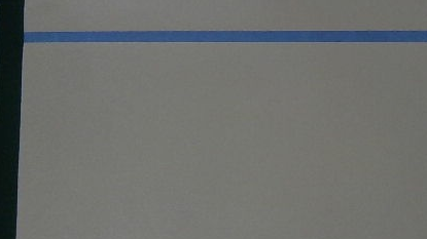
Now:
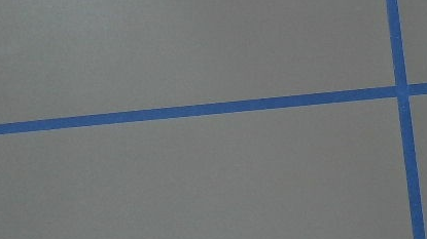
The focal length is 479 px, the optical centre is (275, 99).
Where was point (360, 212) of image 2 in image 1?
[402, 155]
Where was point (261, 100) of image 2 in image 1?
[313, 32]
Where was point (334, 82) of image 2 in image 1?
[391, 21]
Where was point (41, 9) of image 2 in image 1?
out of view
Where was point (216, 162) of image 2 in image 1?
[260, 91]
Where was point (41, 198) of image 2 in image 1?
[81, 110]
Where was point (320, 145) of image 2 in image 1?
[368, 84]
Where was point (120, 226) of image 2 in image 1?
[158, 145]
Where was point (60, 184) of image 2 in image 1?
[100, 97]
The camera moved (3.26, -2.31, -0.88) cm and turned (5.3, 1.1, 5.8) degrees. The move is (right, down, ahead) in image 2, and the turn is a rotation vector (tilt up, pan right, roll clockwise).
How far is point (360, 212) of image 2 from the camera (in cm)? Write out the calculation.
Match in image 1: (402, 155)
Lens distortion: small
Corrected for the turn = (402, 155) rotated by (-5.3, -1.1, -5.8) degrees = (401, 187)
Shift in x = 401 - 360 = 41 px
Pixels from centre = 401 - 275 = 126 px
Depth = (focal length · move right - pixels from centre · move ahead) / shift = (479 · 3.26 - 126 · (-0.88)) / 41 = (1561.54 - (-110.88)) / 41 = 1672.42 / 41 = 40.8 cm
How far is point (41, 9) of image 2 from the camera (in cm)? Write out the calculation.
Match in image 1: out of view, so can't triangulate
Estimated depth ≈ 46.0 cm
